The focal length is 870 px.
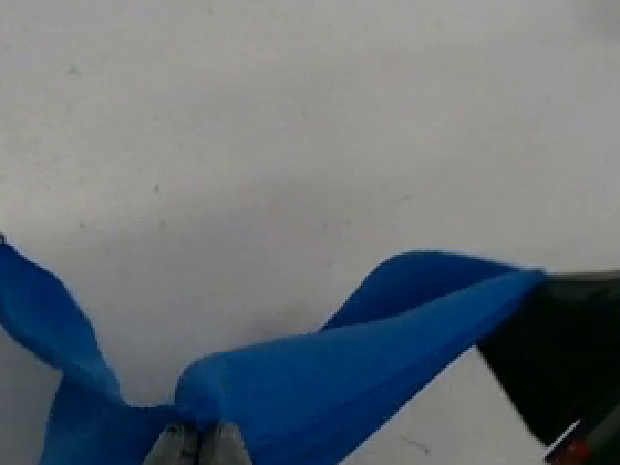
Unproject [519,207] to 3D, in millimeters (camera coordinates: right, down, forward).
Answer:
(133, -16, 563)

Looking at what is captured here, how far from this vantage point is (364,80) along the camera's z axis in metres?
0.513

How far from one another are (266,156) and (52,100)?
11.8 centimetres

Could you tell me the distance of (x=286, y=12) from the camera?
49.1 centimetres

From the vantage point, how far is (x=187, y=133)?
44.8cm

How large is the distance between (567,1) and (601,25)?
0.033m

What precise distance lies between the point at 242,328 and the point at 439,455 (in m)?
0.148

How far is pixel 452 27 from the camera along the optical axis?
21.88 inches

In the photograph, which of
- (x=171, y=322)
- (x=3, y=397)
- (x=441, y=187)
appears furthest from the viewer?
(x=441, y=187)

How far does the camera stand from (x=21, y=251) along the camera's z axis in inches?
15.50

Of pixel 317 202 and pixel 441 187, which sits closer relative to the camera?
pixel 317 202

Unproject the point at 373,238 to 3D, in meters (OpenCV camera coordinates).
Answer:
(0.036, 0.004, 0.500)

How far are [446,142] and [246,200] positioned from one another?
14.5 centimetres

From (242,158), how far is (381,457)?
0.602 ft

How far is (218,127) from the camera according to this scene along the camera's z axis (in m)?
0.458

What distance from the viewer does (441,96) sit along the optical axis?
1.781ft

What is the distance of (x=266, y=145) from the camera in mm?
472

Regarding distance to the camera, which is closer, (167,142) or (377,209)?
(167,142)

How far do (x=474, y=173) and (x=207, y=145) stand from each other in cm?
18.3

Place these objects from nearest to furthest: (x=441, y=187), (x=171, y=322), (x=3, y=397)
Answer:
(x=3, y=397)
(x=171, y=322)
(x=441, y=187)

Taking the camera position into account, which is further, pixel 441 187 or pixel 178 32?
pixel 441 187

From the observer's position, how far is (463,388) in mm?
520

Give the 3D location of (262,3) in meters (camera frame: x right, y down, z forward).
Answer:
(-0.027, -0.126, 0.484)
